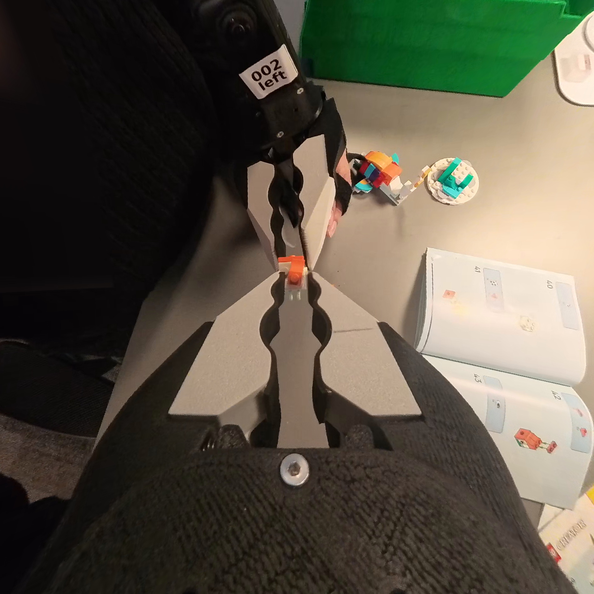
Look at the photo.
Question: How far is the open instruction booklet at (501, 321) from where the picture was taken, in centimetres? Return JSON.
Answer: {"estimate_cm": 27.2}

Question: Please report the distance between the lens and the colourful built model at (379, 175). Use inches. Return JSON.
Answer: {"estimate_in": 11.8}

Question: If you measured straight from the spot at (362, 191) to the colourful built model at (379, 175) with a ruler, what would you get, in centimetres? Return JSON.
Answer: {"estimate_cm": 2.7}

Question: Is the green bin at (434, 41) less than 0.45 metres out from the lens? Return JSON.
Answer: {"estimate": true}

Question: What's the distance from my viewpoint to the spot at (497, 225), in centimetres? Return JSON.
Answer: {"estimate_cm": 30.8}

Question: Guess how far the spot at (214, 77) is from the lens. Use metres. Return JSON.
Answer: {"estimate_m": 0.263}

